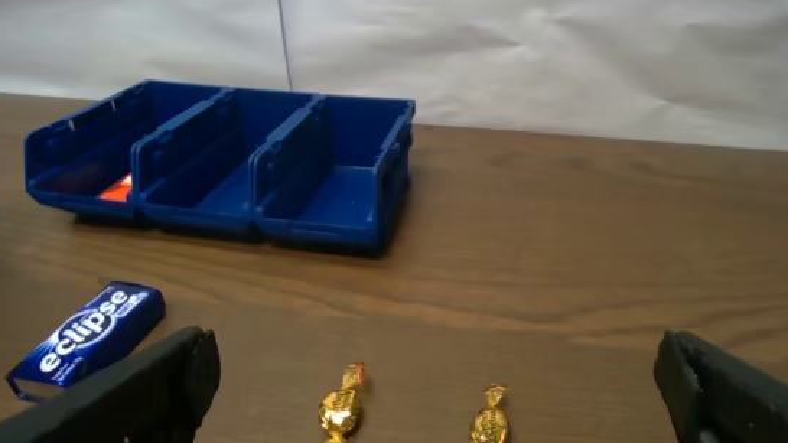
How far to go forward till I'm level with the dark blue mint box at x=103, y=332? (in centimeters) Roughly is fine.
13 cm
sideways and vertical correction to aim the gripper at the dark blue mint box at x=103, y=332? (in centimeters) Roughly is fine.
21 cm left, 13 cm down
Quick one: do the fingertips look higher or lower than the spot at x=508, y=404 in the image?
higher
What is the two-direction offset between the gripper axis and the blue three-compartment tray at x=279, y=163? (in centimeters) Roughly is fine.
14 cm left, 9 cm down
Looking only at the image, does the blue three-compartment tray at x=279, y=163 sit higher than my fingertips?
yes
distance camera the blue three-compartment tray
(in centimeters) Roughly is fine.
39 cm
